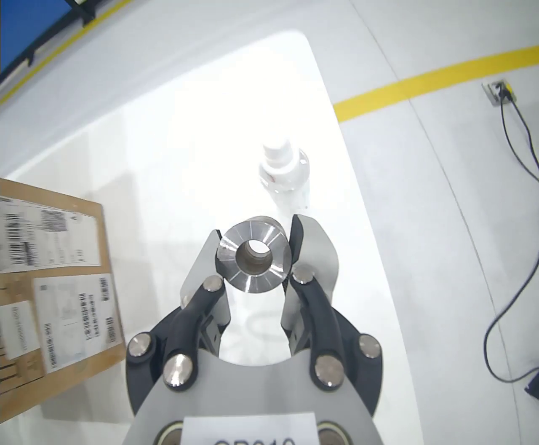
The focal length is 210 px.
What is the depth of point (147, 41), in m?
1.264
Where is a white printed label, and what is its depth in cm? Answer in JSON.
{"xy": [248, 428], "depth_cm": 4.9}
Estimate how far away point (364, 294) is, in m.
0.216
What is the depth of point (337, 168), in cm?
23.3
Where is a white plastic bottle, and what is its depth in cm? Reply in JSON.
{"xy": [284, 167], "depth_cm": 13.4}
